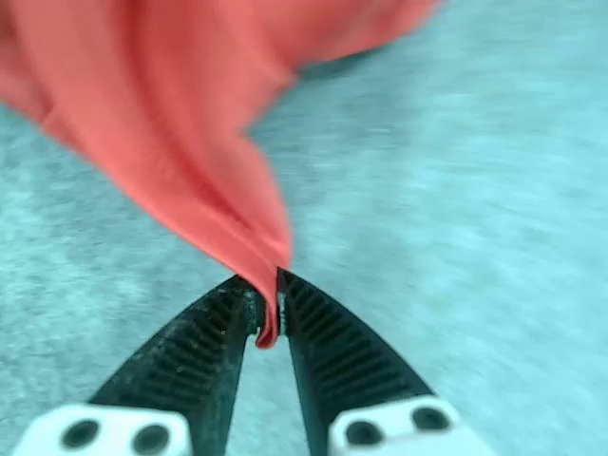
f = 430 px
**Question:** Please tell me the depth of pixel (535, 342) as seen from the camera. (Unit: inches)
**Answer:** 9.3

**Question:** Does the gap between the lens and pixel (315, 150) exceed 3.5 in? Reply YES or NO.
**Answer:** YES

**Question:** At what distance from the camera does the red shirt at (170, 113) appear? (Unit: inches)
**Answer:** 5.1

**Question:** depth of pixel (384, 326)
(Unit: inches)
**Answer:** 7.9

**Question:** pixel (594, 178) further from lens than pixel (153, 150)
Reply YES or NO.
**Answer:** YES

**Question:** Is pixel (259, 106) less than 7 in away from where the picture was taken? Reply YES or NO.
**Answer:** YES

